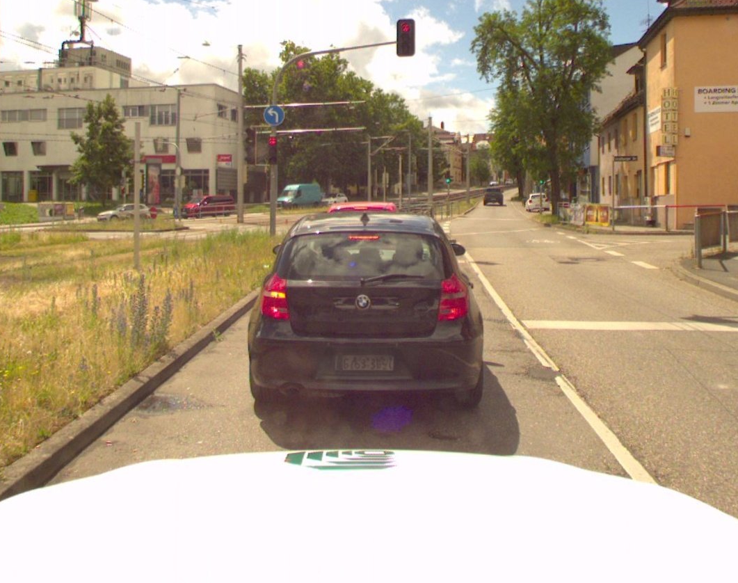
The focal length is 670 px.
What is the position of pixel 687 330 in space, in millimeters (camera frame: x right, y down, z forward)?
(3545, 381, 7972)

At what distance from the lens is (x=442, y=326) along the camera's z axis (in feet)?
15.1

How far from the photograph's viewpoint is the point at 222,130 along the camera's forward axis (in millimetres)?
68242

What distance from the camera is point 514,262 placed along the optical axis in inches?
618

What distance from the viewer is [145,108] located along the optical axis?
67695mm

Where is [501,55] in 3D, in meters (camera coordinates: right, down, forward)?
(7.52, -13.45, 37.75)

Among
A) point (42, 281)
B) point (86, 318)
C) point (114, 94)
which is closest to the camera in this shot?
point (86, 318)

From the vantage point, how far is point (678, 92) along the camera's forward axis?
26030mm

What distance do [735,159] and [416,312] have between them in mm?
26018

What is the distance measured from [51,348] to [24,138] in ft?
249

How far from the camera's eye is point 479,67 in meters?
37.7

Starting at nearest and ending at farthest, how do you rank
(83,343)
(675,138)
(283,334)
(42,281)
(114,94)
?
(283,334), (83,343), (42,281), (675,138), (114,94)

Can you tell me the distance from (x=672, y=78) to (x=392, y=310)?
26621 millimetres

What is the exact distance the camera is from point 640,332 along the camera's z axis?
7.85 m

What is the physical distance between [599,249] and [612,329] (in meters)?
12.2

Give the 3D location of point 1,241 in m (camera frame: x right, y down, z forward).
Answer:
(-11.84, -1.59, 20.87)

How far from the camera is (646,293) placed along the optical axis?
10.8 meters

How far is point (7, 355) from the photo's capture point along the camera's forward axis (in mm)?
5540

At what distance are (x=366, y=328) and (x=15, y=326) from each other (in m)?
4.51

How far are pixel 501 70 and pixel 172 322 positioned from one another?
1406 inches

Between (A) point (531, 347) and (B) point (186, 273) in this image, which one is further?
(B) point (186, 273)

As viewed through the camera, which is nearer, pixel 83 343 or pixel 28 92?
pixel 83 343
